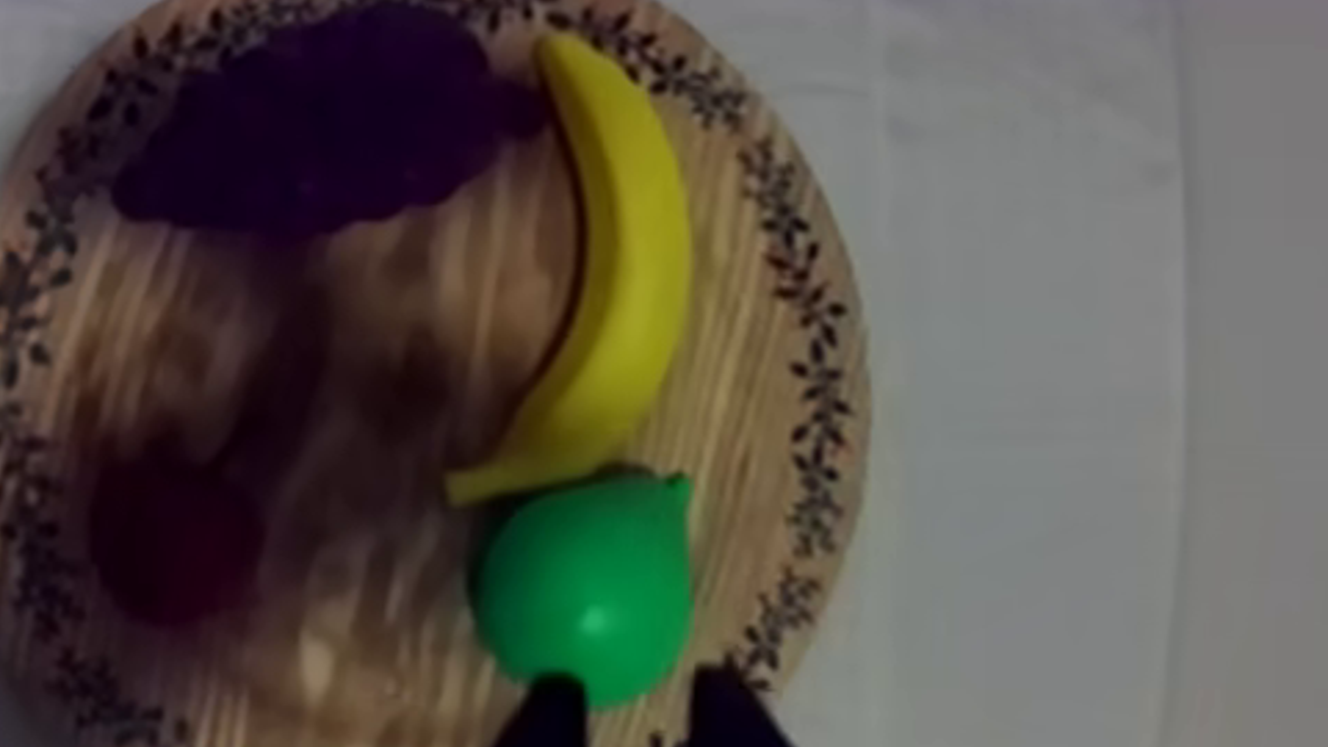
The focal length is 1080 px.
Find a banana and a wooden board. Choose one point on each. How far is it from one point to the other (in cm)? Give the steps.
Banana: pixel (587, 402), depth ≈ 31.3 cm
Wooden board: pixel (291, 723), depth ≈ 30.9 cm
Gap in the image plane ≈ 13.3 cm
Depth gap = 31.3 - 30.9 = 0.4 cm
Straight-line distance = √(gap in the image plane² + depth gap²) = √(13.3² + 0.4²) = 13.3 cm
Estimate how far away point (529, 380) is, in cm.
33.5
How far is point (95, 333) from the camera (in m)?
0.27
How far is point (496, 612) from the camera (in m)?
0.30
